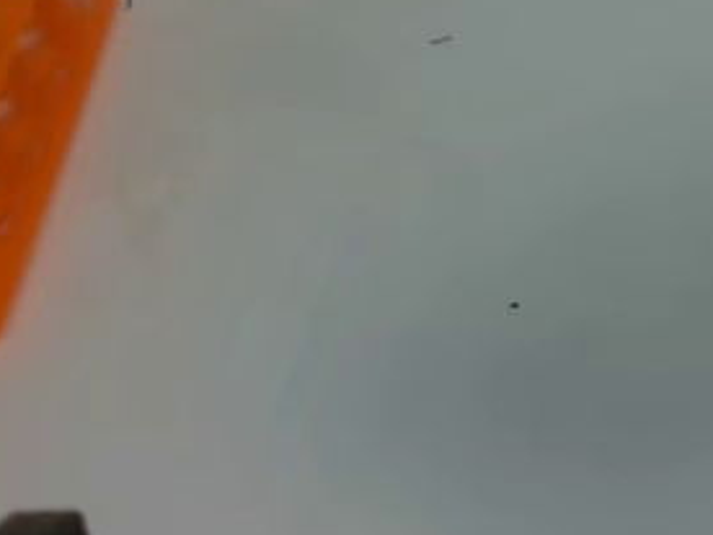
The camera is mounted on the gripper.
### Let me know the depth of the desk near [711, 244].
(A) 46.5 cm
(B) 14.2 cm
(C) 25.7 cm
(A)

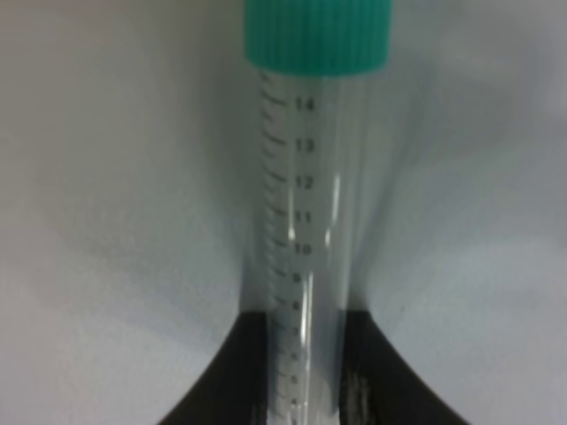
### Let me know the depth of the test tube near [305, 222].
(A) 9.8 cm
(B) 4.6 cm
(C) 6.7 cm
(A)

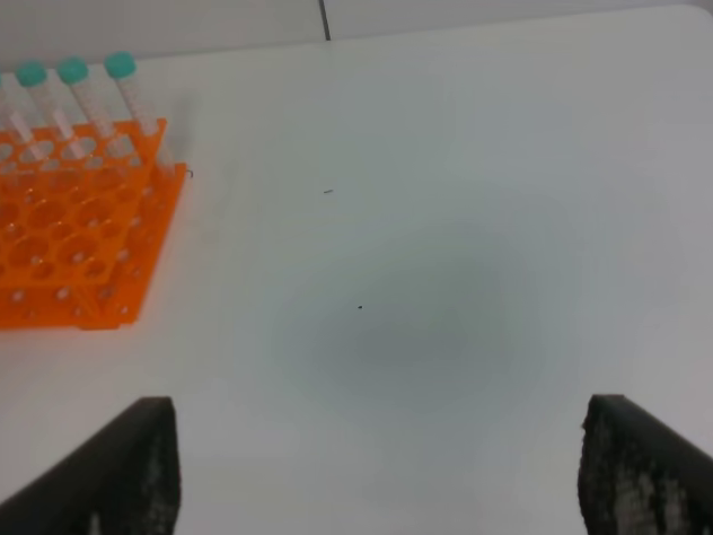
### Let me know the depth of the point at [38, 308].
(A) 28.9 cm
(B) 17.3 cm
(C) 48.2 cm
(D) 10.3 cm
(C)

